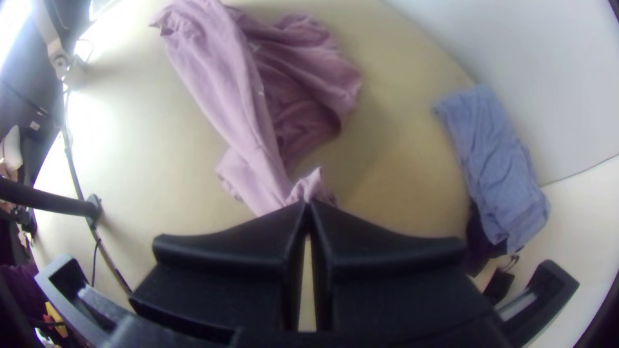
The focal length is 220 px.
Input: Depth reading at pixel (380, 176)?
a) 30.2 centimeters b) 16.5 centimeters c) 9.0 centimeters
Output: a)
Input: Is pixel (147, 42) more remote from the camera than pixel (200, 178)?
a) Yes b) No
Output: a)
Input: How much distance separates the camera from pixel (474, 211)?
a) 11.1 centimeters b) 6.9 centimeters c) 28.7 centimeters d) 17.9 centimeters
Output: c)
Input: What's the distance from my viewpoint to pixel (461, 77)?
a) 21.7 centimeters b) 38.8 centimeters
Output: b)
Input: Would pixel (454, 219) be more than 50 centimeters from the camera in this shot?
a) No b) Yes
Output: a)
Input: Depth reading at pixel (190, 291)?
a) 3.2 centimeters b) 0.6 centimeters c) 1.0 centimeters d) 1.8 centimeters
Output: a)
